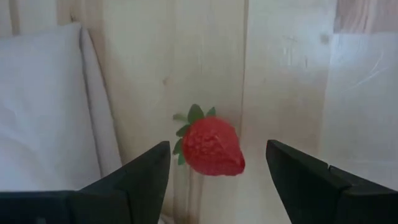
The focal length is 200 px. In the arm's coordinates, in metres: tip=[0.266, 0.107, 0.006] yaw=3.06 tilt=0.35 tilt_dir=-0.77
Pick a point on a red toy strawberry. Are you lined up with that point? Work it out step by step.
Red toy strawberry: at (210, 145)
Spot straight below the gripper: (219, 148)
Offset right in the image ~ -0.002 m
Offset up in the image ~ 0.005 m
Image right, in the arm's axes = (cos(yaw), sin(yaw)) = (cos(3.06), sin(3.06)) = (-0.997, 0.082)
Image up, in the arm's axes = (-sin(yaw), cos(yaw)) = (-0.082, -0.997)
Move = offset right * image right + offset up * image up = -0.002 * (-0.997, 0.082) + 0.005 * (-0.082, -0.997) = (0.002, -0.005) m
New position = tip + move = (0.266, 0.107) + (0.002, -0.005) = (0.268, 0.102) m
Distance to move = sqrt(0.002**2 + (-0.005)**2) = 0.005 m
Lined up (within 0.02 m)? 0.005 < 0.02, so yes
